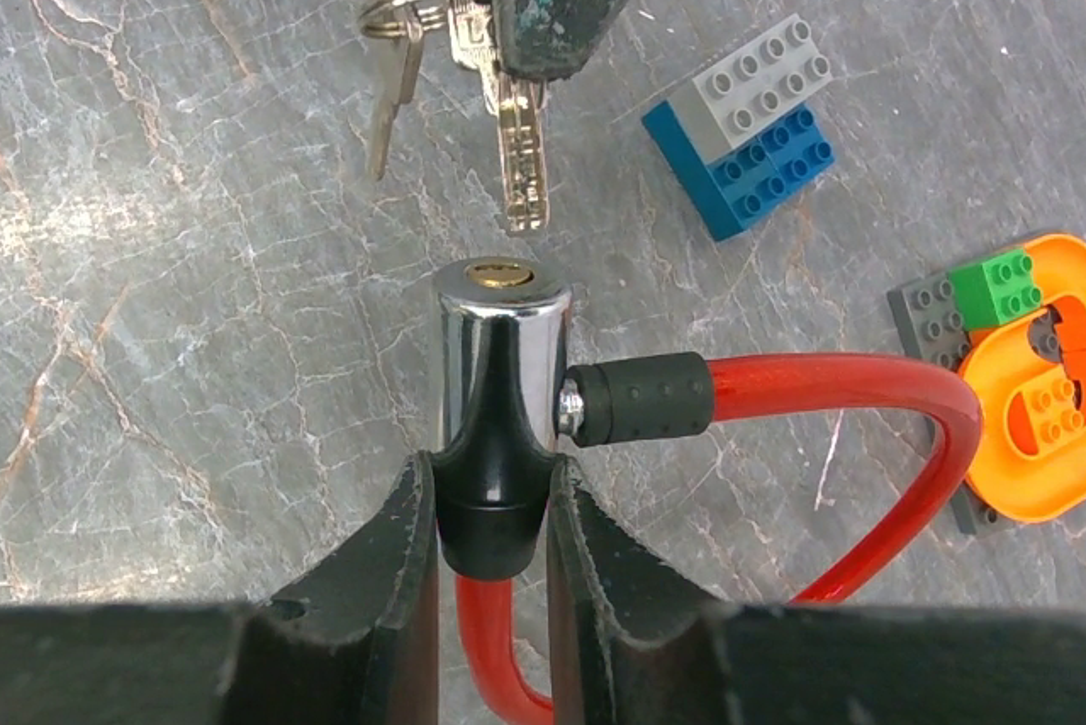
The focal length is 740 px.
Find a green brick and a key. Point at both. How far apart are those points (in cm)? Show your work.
Green brick: pixel (998, 292), depth ≈ 34.7 cm
Key: pixel (403, 50), depth ≈ 11.1 cm
Difference across the image ≈ 25.0 cm
Depth difference = 34.7 − 11.1 = 23.6 cm
Total distance = √(difference across the image² + depth difference²) = √(25.0² + 23.6²) = 34.4 cm
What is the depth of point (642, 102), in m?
0.32
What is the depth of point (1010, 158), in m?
0.40
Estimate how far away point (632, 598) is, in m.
0.08
